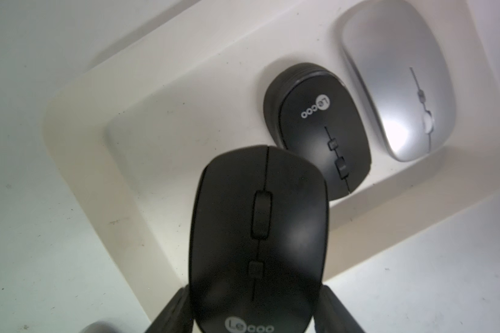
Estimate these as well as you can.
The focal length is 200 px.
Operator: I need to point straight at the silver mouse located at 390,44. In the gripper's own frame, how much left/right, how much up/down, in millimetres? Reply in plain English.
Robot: To line the gripper up with the silver mouse located at 390,44 in its own frame, it should move 99 millimetres right and 103 millimetres up.
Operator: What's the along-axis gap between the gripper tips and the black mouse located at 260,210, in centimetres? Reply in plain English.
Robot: Counting only the direction the gripper points, the black mouse located at 260,210 is ahead of the jaw tips by 1.1 centimetres.
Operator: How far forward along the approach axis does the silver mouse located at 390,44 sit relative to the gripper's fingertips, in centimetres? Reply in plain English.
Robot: To be level with the silver mouse located at 390,44, the gripper must still advance 11.4 centimetres.
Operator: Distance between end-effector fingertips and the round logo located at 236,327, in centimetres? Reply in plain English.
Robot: From the fingertips, the distance to the round logo located at 236,327 comes to 1.5 centimetres.
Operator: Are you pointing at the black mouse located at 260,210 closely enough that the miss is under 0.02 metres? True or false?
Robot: false
